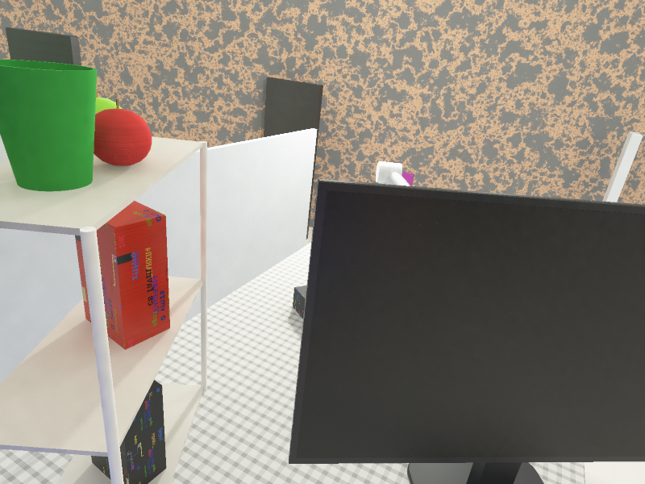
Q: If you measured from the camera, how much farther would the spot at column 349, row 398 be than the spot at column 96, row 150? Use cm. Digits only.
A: 7.9
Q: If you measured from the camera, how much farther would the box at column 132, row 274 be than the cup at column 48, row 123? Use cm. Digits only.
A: 16.1
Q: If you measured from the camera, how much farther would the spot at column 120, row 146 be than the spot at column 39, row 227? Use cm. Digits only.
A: 12.8
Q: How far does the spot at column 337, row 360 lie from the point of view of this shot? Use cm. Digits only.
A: 50.3
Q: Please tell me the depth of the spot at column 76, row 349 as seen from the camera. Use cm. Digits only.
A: 53.3
